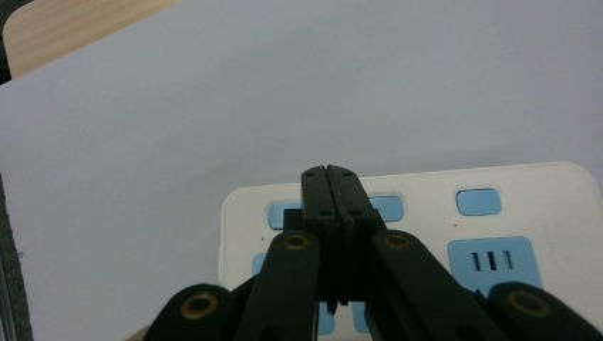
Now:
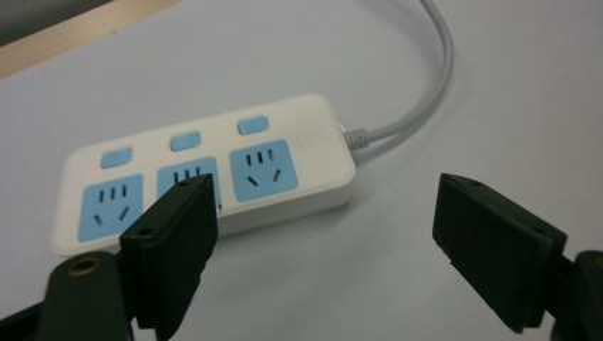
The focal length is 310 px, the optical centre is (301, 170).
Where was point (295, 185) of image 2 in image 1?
hidden
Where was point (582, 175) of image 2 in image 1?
out of view
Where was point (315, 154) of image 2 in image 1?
[573, 271]
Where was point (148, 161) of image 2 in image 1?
hidden
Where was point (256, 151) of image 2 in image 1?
[487, 249]
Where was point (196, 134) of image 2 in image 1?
[397, 199]
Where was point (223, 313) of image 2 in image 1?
out of view
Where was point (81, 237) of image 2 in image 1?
hidden
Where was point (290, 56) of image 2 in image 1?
[497, 54]
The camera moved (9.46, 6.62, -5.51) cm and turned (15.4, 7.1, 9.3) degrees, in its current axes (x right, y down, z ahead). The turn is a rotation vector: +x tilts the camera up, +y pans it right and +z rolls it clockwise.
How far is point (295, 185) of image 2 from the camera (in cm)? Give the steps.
Match in image 1: hidden, so can't triangulate
Estimated depth ≈ 16.8 cm
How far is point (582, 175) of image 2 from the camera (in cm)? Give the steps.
Match in image 1: out of view, so can't triangulate
Estimated depth ≈ 20.0 cm
